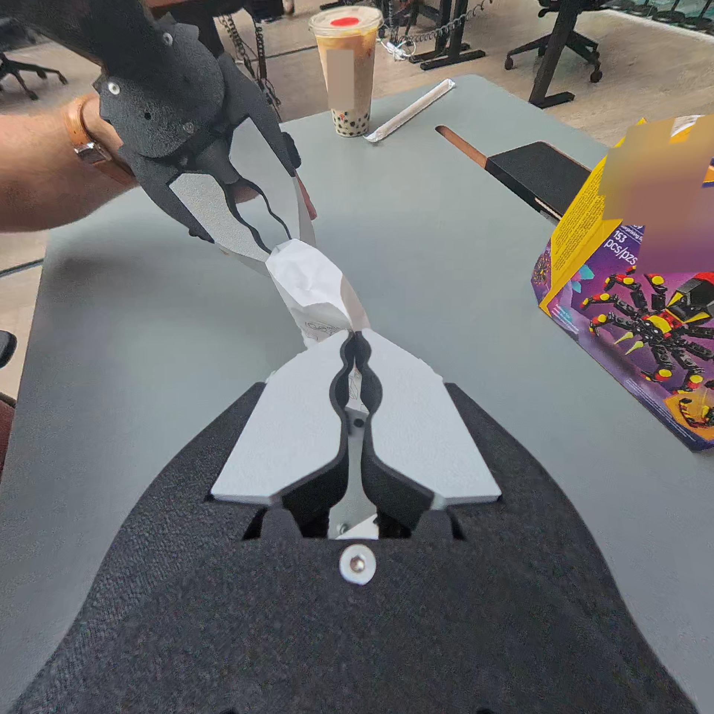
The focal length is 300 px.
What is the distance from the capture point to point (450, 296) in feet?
1.002

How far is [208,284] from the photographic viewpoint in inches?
13.23

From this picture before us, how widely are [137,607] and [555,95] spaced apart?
2.900 metres

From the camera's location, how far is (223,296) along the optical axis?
1.069ft

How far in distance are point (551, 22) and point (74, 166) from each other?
4.372m

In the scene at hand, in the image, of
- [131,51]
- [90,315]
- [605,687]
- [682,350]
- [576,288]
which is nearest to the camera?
[605,687]

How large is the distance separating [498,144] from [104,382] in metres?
0.585

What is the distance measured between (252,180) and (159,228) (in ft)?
0.934

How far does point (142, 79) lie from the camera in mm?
171

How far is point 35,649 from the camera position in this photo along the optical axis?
7.24 inches

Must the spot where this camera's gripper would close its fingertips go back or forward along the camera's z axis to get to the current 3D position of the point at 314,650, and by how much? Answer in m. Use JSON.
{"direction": "back", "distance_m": 0.103}

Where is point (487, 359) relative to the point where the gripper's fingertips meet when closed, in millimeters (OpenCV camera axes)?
(117, 12, 123)

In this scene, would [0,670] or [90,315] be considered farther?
[90,315]

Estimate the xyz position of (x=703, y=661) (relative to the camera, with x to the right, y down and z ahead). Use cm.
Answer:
(19.0, 16.7, 16.4)

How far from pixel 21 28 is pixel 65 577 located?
4480 mm

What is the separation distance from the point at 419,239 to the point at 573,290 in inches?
6.67

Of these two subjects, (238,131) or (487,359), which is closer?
(238,131)

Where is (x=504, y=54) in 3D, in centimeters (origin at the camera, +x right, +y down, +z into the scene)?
(122.8, -252.3, 249.6)

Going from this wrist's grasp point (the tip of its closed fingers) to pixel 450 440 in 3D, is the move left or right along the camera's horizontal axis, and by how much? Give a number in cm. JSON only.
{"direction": "right", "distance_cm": 2.4}

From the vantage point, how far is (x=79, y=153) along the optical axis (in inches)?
10.17

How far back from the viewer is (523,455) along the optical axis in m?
0.073

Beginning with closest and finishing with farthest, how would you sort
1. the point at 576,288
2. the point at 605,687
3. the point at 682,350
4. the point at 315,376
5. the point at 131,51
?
the point at 605,687, the point at 315,376, the point at 131,51, the point at 682,350, the point at 576,288

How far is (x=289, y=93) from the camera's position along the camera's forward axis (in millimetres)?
2398

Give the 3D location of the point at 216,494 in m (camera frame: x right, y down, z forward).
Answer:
(-0.030, 0.029, 0.063)

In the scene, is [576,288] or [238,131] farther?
[576,288]

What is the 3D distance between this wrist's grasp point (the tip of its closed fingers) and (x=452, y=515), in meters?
0.095

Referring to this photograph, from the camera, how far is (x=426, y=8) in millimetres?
2707
